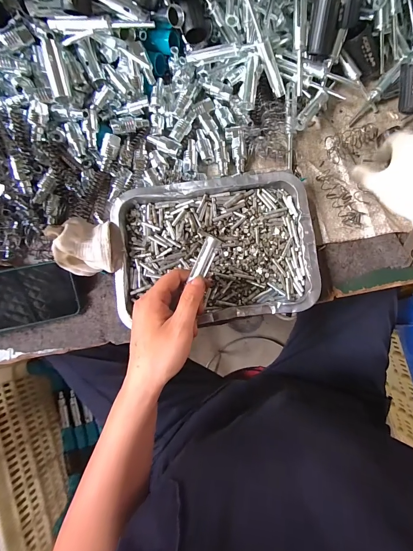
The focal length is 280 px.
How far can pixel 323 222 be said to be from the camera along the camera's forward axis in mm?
358

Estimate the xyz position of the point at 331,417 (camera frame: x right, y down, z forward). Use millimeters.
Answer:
(136, 149, 300)

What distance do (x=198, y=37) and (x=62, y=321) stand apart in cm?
43.7

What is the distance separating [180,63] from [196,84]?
0.117ft

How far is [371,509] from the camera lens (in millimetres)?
206

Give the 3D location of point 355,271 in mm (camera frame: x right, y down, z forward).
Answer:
(203, -8, 354)

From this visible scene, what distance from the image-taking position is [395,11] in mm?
321

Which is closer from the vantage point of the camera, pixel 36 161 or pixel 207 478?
pixel 207 478

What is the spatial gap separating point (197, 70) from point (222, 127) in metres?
0.09

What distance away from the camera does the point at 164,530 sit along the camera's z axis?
246mm

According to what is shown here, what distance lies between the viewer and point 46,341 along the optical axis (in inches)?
15.86

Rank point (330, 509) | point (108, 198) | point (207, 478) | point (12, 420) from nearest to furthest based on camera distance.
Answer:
point (330, 509) → point (207, 478) → point (108, 198) → point (12, 420)

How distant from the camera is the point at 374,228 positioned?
34.5 centimetres

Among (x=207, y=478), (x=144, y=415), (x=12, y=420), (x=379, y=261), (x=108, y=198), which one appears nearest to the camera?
(x=207, y=478)

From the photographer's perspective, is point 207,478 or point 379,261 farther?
point 379,261

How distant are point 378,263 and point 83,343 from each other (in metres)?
0.41

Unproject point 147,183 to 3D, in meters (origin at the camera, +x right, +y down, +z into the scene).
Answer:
(-0.080, -0.133, 0.385)

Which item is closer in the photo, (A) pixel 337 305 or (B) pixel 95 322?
(B) pixel 95 322

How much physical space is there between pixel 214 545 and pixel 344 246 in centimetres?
32.5

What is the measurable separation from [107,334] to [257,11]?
0.48 metres

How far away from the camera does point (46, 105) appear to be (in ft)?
1.21

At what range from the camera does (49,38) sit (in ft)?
1.12

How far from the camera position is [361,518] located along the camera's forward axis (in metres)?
0.21
